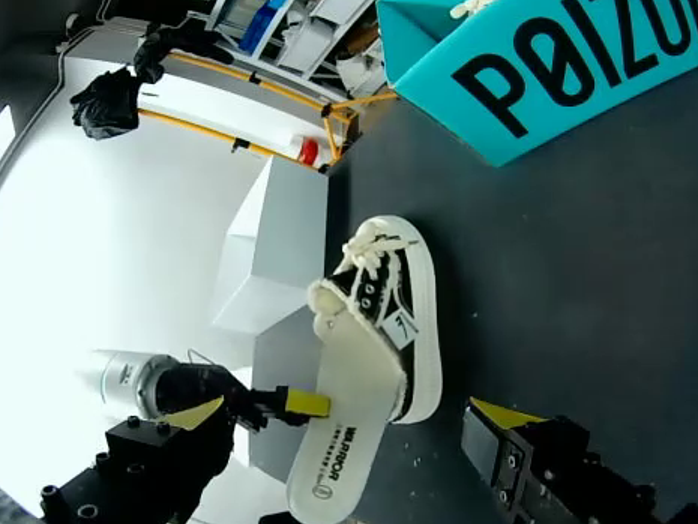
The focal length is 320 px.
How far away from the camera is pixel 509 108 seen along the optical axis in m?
0.24

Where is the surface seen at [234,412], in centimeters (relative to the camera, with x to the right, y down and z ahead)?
(-11.6, 14.8, 27.8)

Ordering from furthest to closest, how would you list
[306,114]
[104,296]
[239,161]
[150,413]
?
[306,114], [239,161], [104,296], [150,413]

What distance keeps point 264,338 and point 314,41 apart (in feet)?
6.45

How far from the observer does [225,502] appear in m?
1.30

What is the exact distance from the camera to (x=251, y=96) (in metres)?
2.06

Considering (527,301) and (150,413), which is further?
(150,413)

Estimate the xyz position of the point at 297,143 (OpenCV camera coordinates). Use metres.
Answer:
(-0.407, -0.962, 2.419)

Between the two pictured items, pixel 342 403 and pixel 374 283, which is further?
pixel 374 283

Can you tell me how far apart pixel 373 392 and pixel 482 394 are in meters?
0.10

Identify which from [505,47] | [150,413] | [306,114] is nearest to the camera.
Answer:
[505,47]

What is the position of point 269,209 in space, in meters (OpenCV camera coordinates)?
(-0.149, -0.101, 0.583)

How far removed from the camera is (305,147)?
227.9 cm

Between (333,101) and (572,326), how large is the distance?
102.01 inches

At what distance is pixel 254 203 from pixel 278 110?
69.37 inches

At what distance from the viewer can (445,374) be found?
303mm

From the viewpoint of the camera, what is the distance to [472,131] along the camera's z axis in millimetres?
273

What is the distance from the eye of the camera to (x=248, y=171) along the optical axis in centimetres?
211.3

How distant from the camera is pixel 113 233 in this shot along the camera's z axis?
149.1 cm

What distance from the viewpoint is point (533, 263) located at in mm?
254

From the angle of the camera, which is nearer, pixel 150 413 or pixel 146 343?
pixel 150 413

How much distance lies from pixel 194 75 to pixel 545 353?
2549 mm

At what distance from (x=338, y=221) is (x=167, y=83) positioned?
2166 millimetres
